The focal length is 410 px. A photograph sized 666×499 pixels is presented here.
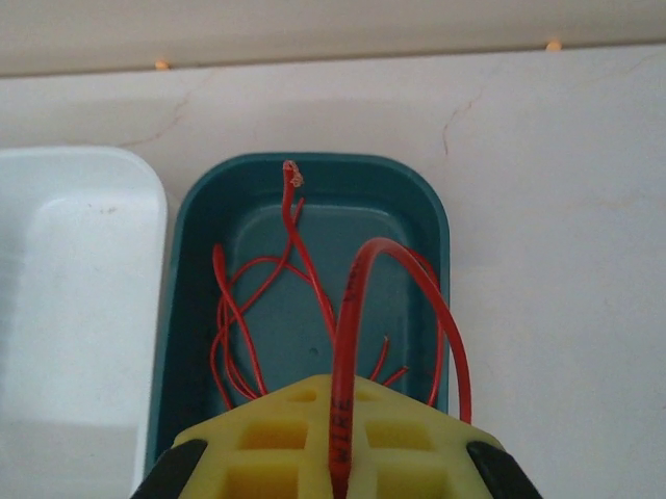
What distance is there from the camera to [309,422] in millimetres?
71

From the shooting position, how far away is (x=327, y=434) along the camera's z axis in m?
0.066

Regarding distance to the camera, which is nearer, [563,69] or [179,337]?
[179,337]

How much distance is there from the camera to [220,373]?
0.950 feet

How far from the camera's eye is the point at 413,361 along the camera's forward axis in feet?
0.906

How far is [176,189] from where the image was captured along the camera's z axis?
324 millimetres

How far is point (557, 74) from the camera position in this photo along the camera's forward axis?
31.3cm

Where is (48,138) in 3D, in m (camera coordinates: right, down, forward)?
(-0.240, -0.094, 0.344)

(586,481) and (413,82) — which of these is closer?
(586,481)

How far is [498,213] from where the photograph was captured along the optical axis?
298 mm

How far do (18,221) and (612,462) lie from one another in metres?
0.456

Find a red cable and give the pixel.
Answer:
(346,312)

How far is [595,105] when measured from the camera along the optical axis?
30.6cm

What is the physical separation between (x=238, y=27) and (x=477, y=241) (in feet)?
0.802

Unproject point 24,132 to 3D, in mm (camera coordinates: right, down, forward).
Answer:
(-264, -101, 348)

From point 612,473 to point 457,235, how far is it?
7.18 inches

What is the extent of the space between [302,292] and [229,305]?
0.054 meters
